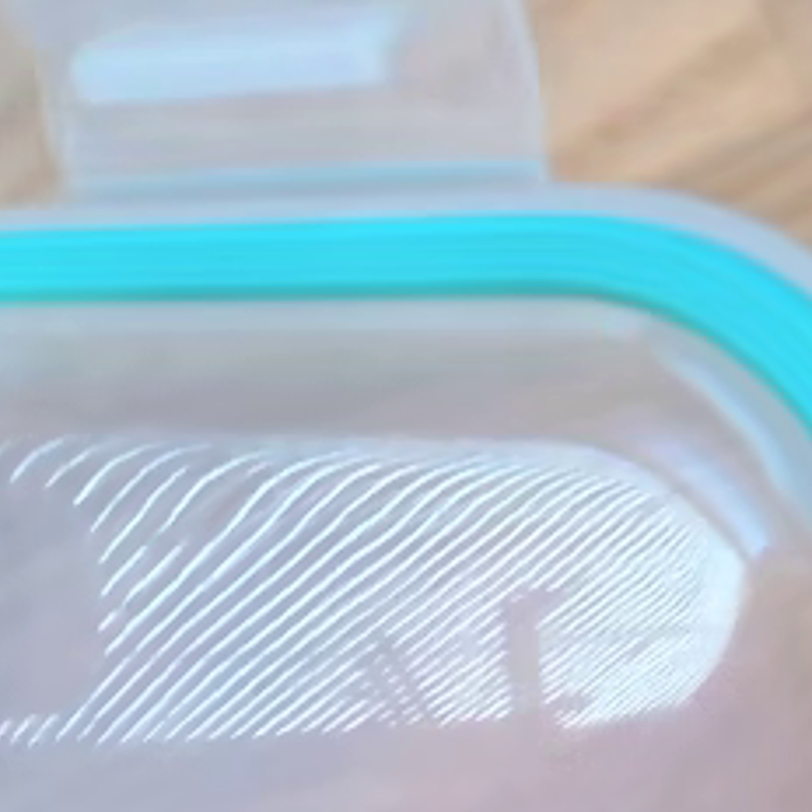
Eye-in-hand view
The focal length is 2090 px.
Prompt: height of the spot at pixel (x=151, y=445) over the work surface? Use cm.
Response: 0.0

